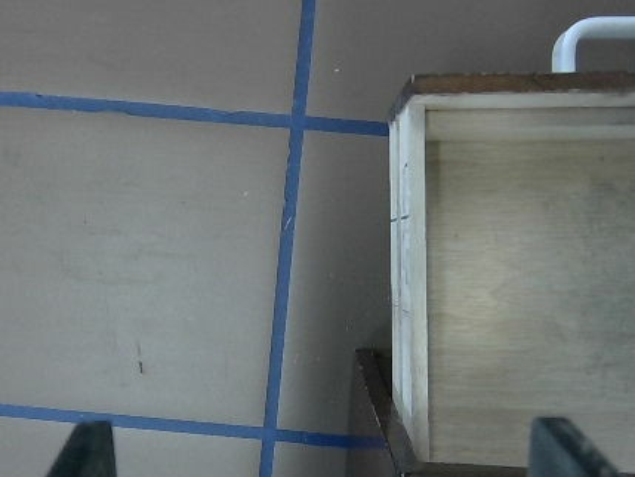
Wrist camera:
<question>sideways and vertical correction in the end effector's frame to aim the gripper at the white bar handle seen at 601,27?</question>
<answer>It's 15 cm right and 11 cm up in the gripper's frame.</answer>
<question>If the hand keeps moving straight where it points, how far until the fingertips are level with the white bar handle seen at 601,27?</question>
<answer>About 22 cm.</answer>
